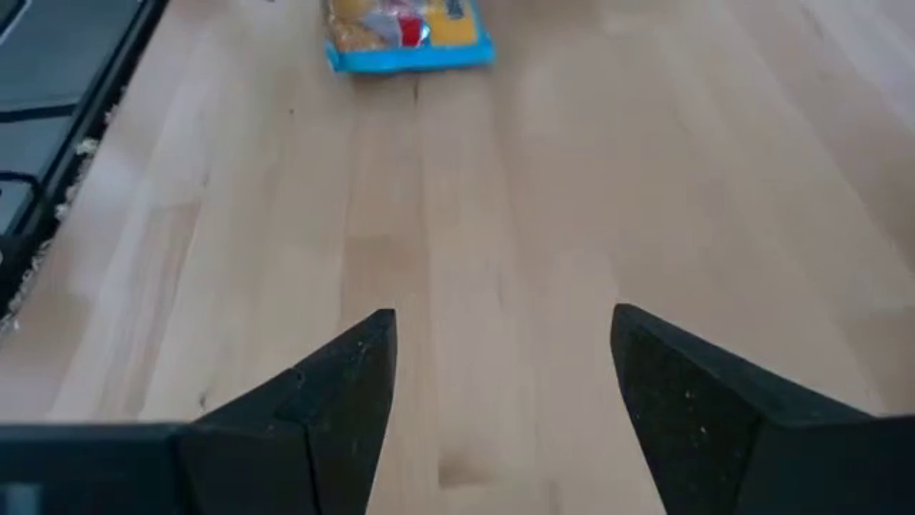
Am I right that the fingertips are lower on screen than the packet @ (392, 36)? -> Yes.
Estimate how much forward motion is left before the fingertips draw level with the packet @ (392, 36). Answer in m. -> Around 0.252 m to go.
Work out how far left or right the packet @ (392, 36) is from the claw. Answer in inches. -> Maybe 2.2 in to the left.
